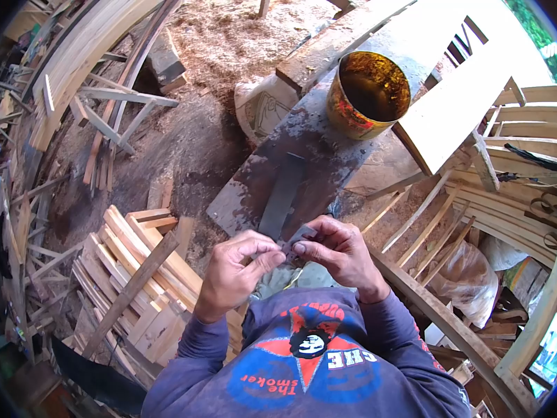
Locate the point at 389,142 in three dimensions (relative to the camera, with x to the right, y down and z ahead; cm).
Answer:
(77.4, -46.4, 129.6)

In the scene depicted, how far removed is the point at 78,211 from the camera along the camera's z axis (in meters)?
1.305

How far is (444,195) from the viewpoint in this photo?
1.344 m

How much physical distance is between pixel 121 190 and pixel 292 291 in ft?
5.084

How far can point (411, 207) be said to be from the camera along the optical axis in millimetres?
1322

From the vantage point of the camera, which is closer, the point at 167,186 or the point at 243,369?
the point at 243,369

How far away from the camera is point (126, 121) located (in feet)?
4.325

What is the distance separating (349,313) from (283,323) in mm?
178

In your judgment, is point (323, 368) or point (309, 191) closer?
point (323, 368)

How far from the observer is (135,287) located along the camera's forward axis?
30.75 inches

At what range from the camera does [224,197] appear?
20.00 inches

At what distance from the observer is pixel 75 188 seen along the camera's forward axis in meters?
1.300

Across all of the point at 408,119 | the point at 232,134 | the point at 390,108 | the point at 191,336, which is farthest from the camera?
the point at 232,134

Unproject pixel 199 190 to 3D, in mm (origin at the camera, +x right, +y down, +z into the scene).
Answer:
(-527, -124, 1351)

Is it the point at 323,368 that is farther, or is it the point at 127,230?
the point at 127,230

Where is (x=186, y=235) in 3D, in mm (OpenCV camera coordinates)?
(-622, 179, 1347)

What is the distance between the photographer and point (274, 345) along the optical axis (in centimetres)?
30.5

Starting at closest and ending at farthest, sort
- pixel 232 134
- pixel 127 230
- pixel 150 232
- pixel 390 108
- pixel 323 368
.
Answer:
1. pixel 323 368
2. pixel 390 108
3. pixel 127 230
4. pixel 150 232
5. pixel 232 134

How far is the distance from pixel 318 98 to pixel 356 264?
42.1cm

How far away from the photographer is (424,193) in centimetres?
132.5

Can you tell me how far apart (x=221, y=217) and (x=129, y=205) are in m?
1.362

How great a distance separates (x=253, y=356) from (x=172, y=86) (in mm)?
1606

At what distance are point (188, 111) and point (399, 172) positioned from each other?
1.562 metres
